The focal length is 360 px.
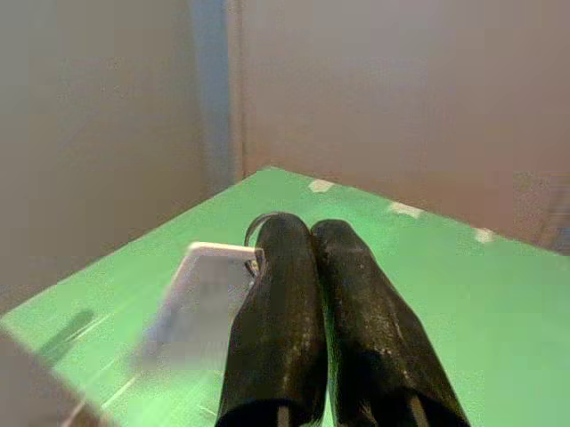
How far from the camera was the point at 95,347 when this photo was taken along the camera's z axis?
11.84 inches

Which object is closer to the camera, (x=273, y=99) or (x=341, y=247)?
(x=341, y=247)

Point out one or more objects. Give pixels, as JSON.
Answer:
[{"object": "keys", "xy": [200, 298]}]

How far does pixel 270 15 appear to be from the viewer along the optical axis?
81.0cm

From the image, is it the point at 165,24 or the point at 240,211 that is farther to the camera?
the point at 165,24

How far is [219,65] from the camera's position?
89.0 cm

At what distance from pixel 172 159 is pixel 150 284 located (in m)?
0.57

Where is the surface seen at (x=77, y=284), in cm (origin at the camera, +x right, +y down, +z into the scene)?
(-20.8, 7.6, 36.0)

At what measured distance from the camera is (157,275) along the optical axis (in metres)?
0.38

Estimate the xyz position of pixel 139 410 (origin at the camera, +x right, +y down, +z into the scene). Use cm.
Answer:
(-10.4, 14.5, 25.7)

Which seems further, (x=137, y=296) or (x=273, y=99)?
(x=273, y=99)

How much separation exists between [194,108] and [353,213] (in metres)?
0.62

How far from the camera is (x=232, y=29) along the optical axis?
33.26 inches

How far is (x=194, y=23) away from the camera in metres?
0.86

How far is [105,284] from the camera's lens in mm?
362

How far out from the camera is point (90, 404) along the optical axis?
0.26 m

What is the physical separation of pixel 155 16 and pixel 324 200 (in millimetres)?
578

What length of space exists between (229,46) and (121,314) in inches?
28.50
